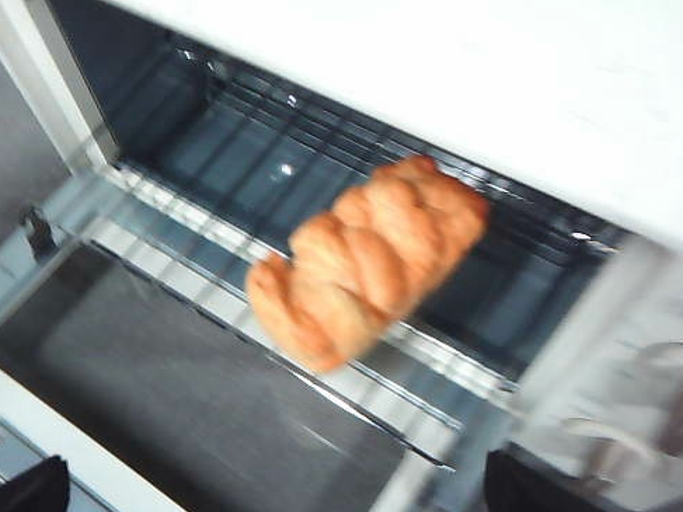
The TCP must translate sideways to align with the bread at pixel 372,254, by 0.037 metres right.
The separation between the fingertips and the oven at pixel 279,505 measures 0.221 metres.
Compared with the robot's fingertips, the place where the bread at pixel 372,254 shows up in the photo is higher.
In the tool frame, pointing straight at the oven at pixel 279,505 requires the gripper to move down.
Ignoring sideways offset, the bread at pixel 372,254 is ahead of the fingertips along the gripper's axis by 0.139 metres.
